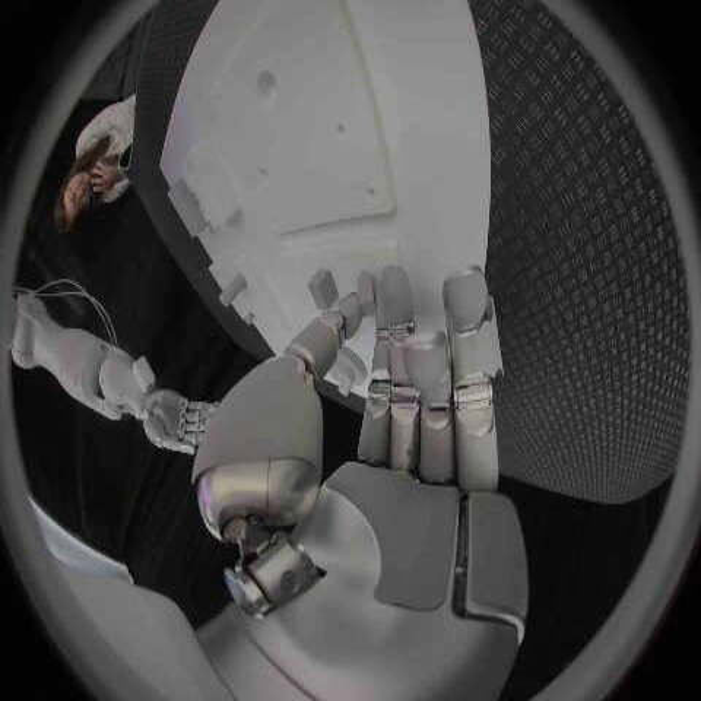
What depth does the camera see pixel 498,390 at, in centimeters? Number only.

15.1

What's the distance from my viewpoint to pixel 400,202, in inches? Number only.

3.8

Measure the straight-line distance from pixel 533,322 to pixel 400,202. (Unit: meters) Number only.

0.103

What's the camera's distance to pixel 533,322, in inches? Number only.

3.9

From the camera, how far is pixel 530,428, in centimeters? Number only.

15.0

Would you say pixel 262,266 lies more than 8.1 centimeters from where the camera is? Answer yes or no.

yes

